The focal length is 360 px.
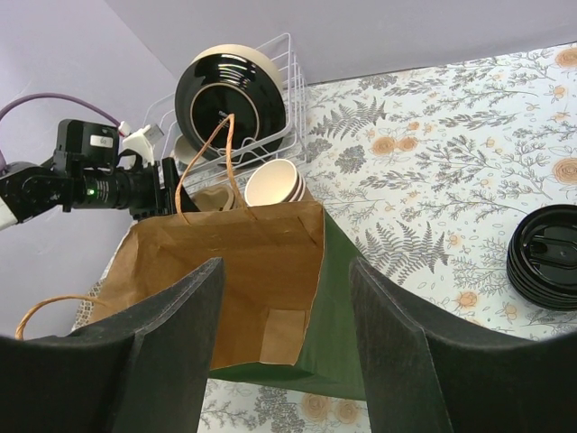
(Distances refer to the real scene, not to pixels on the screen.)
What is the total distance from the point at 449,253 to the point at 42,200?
51.3 cm

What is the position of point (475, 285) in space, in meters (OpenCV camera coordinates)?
(0.225, 0.078, 0.425)

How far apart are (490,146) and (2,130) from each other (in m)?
0.876

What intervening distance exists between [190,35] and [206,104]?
0.301 meters

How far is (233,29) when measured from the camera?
771mm

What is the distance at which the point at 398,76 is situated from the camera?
0.670 meters

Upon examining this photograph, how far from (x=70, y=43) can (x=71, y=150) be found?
491 mm

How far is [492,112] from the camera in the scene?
531 millimetres

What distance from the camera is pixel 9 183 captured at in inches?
15.53

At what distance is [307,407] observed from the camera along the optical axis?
0.450 meters

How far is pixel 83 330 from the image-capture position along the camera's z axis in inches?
3.02

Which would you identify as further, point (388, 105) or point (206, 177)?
point (206, 177)

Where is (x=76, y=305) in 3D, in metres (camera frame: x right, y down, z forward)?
(-0.497, 0.198, 0.819)

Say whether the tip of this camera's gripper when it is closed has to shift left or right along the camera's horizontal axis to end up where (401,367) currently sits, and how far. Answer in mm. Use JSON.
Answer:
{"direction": "right", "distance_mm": 27}

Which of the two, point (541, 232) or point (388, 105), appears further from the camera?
point (388, 105)

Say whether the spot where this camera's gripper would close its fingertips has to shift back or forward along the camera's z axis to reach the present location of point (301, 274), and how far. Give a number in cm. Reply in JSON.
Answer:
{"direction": "forward", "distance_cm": 22.3}

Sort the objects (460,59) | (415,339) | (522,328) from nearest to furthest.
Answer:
1. (415,339)
2. (522,328)
3. (460,59)

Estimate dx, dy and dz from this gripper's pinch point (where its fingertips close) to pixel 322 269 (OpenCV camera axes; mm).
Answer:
(23, 12, 76)

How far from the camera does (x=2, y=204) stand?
1.290 feet

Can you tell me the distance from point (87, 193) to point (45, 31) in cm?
51.4

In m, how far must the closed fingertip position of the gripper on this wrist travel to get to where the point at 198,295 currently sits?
0.047

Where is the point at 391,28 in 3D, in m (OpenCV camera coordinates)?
(0.185, -0.346, 0.632)

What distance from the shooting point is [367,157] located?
60.7 cm

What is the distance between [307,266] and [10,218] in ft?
1.141

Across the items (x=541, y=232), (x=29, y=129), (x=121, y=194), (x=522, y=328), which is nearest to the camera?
(x=541, y=232)

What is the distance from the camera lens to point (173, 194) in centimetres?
56.9
